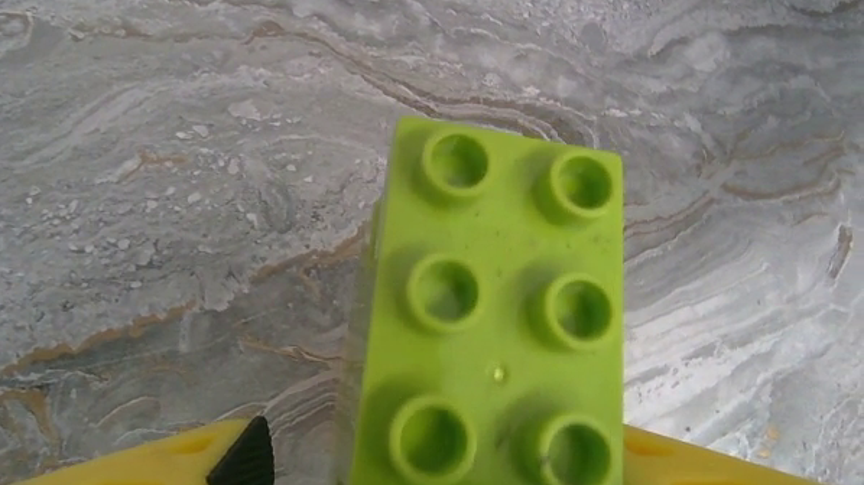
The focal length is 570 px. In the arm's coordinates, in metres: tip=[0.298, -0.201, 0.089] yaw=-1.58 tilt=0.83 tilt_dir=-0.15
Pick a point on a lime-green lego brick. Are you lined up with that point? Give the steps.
Lime-green lego brick: pixel (490, 427)
Where the gripper would land if lowered vertically: (416, 450)
Offset right in the picture ≈ 0.004 m
Offset up in the picture ≈ 0.002 m
Picture right, in the arm's axes = (cos(yaw), sin(yaw)) = (cos(-1.58), sin(-1.58)) = (-0.009, -1.000)
Picture up, in the arm's axes = (-sin(yaw), cos(yaw)) = (1.000, -0.009)
Move = offset right · picture right + offset up · picture up = 0.004 · (-0.009, -1.000) + 0.002 · (1.000, -0.009) = (0.002, -0.004) m
Goal = tip + move = (0.298, -0.201) + (0.002, -0.004) = (0.300, -0.205) m
Distance to move = √(0.002² + (-0.004)²) = 0.004 m
Lined up (within 0.02 m)? 0.004 < 0.02, so yes
